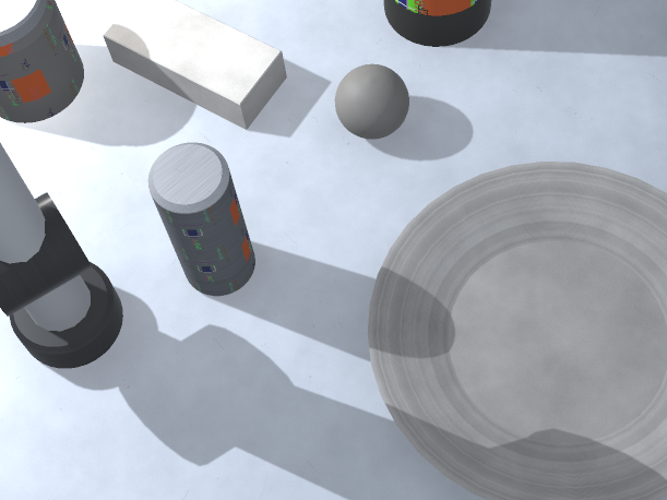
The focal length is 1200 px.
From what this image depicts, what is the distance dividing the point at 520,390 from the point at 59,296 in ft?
1.045

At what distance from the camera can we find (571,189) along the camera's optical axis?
2.875 feet

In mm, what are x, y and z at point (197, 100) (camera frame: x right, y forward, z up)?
(-108, 949, 118)

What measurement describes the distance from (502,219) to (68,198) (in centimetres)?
33.3

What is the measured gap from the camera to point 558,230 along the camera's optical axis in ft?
2.866

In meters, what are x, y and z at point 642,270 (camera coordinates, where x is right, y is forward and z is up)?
(0.221, 0.855, -0.014)

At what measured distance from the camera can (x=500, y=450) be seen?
2.622 feet

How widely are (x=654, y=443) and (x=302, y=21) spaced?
17.36 inches

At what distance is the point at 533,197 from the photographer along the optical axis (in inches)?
34.56

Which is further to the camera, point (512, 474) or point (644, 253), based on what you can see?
point (644, 253)

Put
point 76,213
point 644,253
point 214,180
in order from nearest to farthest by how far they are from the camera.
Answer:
point 214,180 → point 644,253 → point 76,213

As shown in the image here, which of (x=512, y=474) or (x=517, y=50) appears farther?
(x=517, y=50)

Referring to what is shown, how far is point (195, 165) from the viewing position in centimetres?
77.2

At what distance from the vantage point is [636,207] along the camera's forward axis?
0.865 meters

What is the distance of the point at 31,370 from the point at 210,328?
13.2 cm

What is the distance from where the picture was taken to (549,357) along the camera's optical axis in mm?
832

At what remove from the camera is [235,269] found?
84.7 cm

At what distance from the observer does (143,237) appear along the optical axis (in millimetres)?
905

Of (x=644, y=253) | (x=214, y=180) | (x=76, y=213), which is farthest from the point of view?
(x=76, y=213)

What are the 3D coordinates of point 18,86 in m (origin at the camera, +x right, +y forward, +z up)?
(-0.240, 0.910, 0.124)

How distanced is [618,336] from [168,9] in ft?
1.422

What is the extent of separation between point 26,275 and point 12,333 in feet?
0.453
